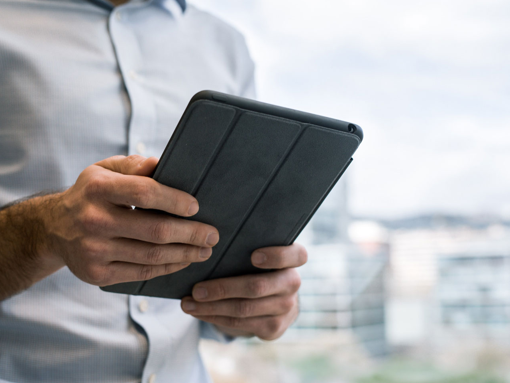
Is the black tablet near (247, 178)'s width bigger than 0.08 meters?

yep

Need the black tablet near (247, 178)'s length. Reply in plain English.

The physical length of the black tablet near (247, 178) comes to roughly 0.228 meters.

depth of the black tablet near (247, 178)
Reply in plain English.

The scene depth at the black tablet near (247, 178) is 0.586 meters.

